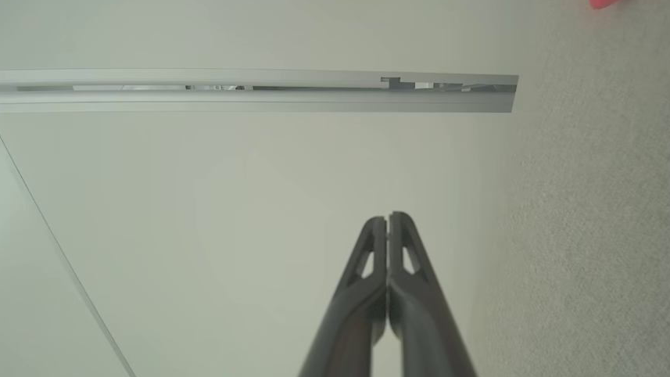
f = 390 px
Distance from camera: which is greater, the spot at [588, 183] or the spot at [665, 166]?
Options: the spot at [665, 166] | the spot at [588, 183]
Answer:
the spot at [588, 183]
What's the depth of the spot at [543, 259] in this frame?
Options: 137 mm | 281 mm | 67 mm
Answer:
281 mm
Do you think the spot at [639, 262] or the spot at [563, 19] is closer to the camera?
Options: the spot at [563, 19] | the spot at [639, 262]
Answer:
the spot at [639, 262]
i need the depth for the spot at [639, 319]
Options: 1629 mm | 174 mm | 773 mm | 367 mm
Answer:
174 mm
Estimate the distance from the camera to the spot at [579, 155].
Options: 376 mm | 229 mm
Answer:
229 mm
In three-dimensional space, how far apart are the spot at [639, 319] and the spot at [579, 155]?
Options: 103 mm | 49 mm
Answer:
103 mm
